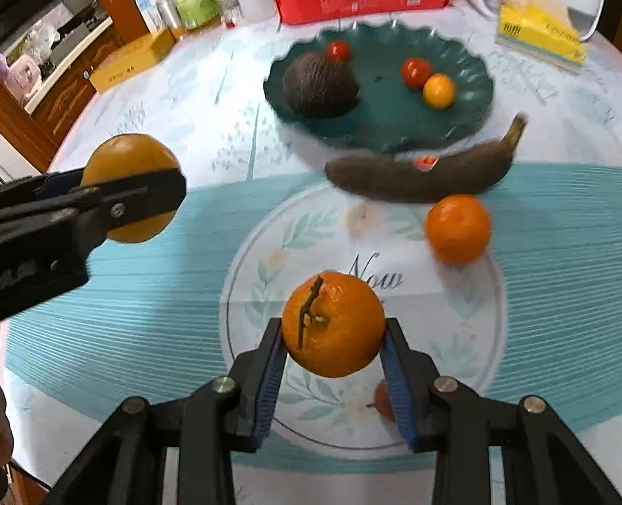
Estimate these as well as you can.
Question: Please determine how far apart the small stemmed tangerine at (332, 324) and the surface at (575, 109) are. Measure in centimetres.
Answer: 37.8 centimetres.

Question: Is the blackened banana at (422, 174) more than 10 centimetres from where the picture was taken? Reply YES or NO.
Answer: YES.

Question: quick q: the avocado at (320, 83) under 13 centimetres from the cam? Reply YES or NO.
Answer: NO.

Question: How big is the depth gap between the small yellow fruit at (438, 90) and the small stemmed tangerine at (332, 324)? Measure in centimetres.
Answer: 13.0 centimetres.

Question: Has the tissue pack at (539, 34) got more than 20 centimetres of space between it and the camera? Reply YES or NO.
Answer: YES.

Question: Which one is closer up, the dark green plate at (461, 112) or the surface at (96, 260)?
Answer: The dark green plate at (461, 112).

